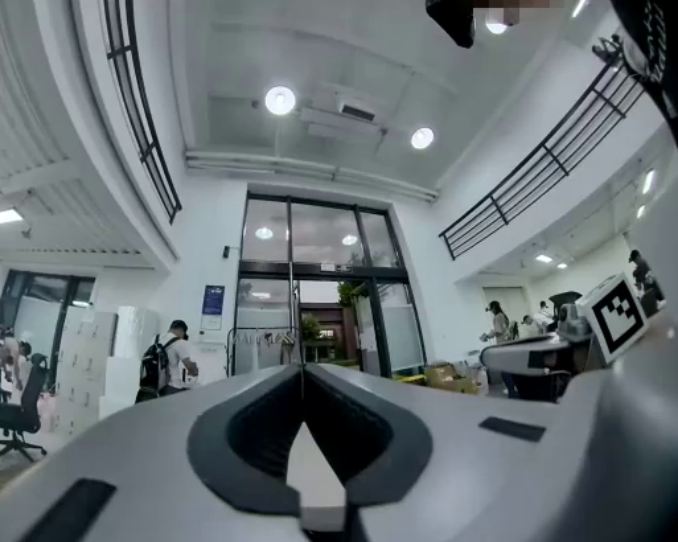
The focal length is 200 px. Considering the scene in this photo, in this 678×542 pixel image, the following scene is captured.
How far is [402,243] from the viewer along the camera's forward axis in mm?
3721

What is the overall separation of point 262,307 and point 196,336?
92.2 cm

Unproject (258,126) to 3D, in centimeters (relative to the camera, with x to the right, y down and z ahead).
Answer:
(-124.4, -240.3, 265.8)

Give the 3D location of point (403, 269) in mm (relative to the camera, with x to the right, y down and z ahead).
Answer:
(1184, -34, 3637)

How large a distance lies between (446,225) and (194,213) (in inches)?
180.24

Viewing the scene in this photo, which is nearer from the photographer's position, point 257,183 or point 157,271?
point 157,271

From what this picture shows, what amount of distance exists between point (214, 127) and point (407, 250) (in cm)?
398.0

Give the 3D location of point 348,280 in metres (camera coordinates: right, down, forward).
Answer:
(0.148, 0.158, 3.180)

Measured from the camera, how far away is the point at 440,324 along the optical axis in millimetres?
3186

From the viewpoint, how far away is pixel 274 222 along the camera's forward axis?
3.122 meters

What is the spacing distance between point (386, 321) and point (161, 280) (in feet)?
10.696

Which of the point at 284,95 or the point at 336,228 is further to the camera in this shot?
the point at 336,228

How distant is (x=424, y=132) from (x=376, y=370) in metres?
3.847

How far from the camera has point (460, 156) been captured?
3.525 m

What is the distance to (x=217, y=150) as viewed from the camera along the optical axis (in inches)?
109.05

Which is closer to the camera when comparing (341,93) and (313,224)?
(341,93)

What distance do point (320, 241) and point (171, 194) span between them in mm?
2419

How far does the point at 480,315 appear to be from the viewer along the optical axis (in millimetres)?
3584

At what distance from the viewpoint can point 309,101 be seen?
2452mm

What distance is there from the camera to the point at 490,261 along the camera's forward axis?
308.4cm

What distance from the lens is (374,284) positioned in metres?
3.279
